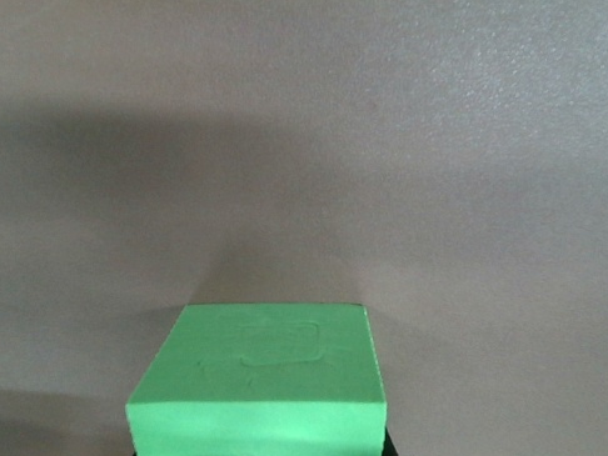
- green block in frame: Yes.
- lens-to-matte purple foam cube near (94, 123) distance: No matte purple foam cube visible.
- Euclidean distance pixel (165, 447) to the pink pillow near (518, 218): Not found.
